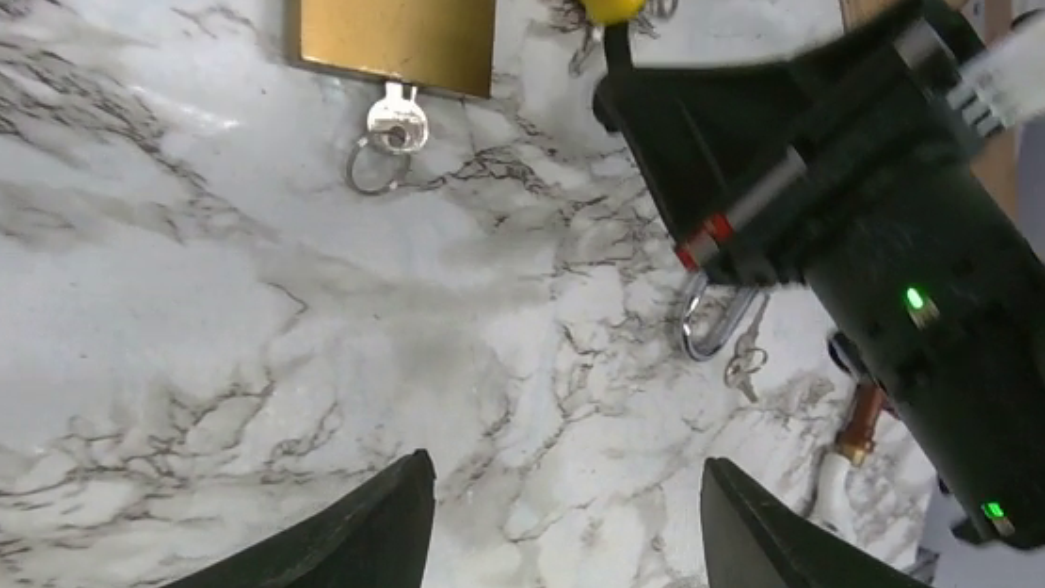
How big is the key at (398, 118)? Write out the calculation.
True size ≈ 2.2 cm
Endpoints: (398, 81), (398, 153)
Apparent size = 153 - 81 = 72 px
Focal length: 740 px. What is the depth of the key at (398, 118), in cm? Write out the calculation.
Distance = focal length × true size / apparent size = 740 × 2.2 / 72 = 22.6 cm
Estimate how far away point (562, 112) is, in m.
0.293
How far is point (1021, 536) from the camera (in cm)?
19.1
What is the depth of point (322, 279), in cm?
23.9
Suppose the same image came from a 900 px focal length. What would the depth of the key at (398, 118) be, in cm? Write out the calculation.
Distance = focal length × true size / apparent size = 900 × 2.2 / 72 = 27.5 cm
